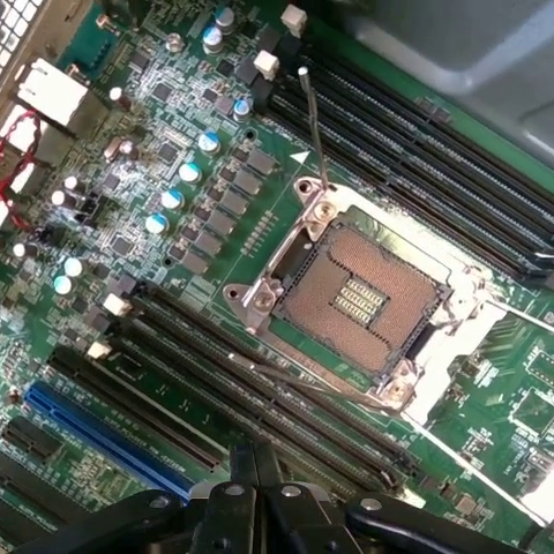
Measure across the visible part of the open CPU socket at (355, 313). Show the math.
Real span ≈ 8.0 cm
Opposite edges: (314, 375), (416, 223)
Span in pixels = √((416 - 314)² + (375 - 223)²) = 183 px
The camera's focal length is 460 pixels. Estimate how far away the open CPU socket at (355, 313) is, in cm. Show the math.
Distance = focal length · real span / span in pixels = 460 · 8.0 / 183 = 20.1 cm
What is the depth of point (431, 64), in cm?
18.4
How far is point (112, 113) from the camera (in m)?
0.203
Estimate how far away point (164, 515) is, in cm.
9.6
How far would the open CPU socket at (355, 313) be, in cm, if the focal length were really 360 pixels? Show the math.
Distance = focal length · real span / span in pixels = 360 · 8.0 / 183 = 15.7 cm
